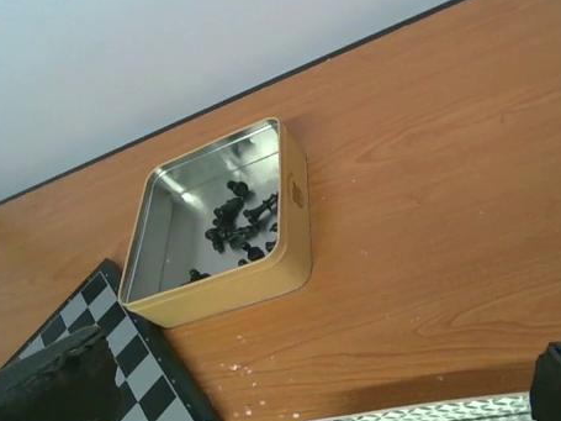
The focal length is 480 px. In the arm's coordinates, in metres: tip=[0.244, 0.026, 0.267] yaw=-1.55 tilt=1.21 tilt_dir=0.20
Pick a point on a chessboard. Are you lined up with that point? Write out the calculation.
Chessboard: at (167, 420)
Going straight down, the gripper lands: below the picture
Error right in the picture: about -0.273 m
Error up in the picture: about 0.071 m
Picture right, in the arm's axes = (cos(yaw), sin(yaw)) = (cos(-1.55), sin(-1.55)) = (0.021, -1.000)
Picture up, in the arm's axes = (-sin(yaw), cos(yaw)) = (1.000, 0.021)
Move = error right * picture right + error up * picture up = -0.273 * (0.021, -1.000) + 0.071 * (1.000, 0.021) = (0.065, 0.274) m
New position = tip + move = (0.244, 0.026) + (0.065, 0.274) = (0.309, 0.300) m
Distance to move = sqrt(0.065^2 + 0.274^2) = 0.282 m
Lined up (within 0.02 m)? 0.282 >= 0.02, so no
